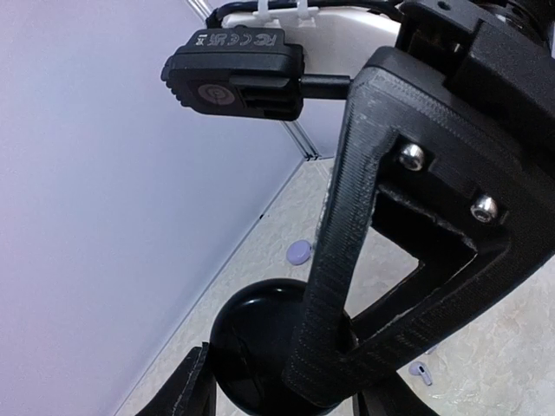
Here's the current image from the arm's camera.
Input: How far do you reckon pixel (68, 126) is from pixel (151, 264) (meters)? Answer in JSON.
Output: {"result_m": 0.343}
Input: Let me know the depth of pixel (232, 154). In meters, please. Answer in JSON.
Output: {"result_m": 0.745}
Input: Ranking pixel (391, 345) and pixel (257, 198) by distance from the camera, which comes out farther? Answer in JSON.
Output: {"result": "pixel (257, 198)"}
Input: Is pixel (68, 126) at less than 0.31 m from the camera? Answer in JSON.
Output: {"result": false}
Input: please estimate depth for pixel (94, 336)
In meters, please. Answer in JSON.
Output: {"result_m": 0.529}
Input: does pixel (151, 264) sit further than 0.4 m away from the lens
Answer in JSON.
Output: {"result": true}
